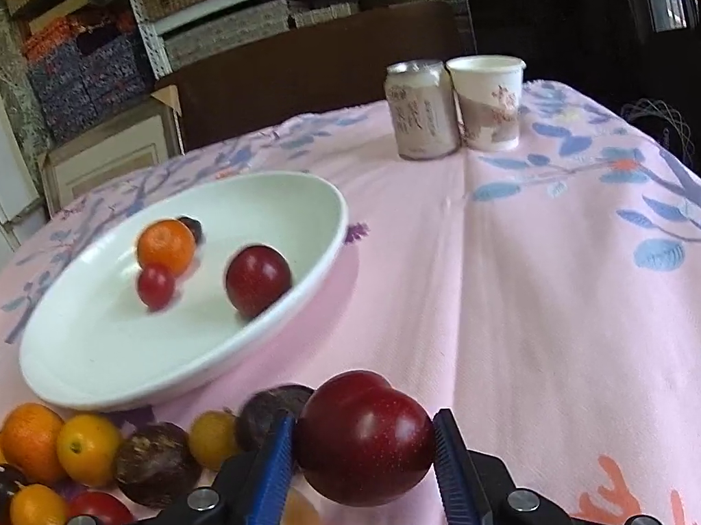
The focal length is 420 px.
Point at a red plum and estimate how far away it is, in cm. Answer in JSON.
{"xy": [366, 437], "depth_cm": 10.5}
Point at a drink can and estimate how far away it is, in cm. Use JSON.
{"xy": [421, 111], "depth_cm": 34.6}
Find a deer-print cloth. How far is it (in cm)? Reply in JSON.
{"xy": [671, 327], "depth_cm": 16.1}
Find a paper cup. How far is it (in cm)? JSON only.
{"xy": [490, 101], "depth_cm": 32.3}
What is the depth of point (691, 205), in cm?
21.8
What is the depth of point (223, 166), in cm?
48.4
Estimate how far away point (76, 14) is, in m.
0.967
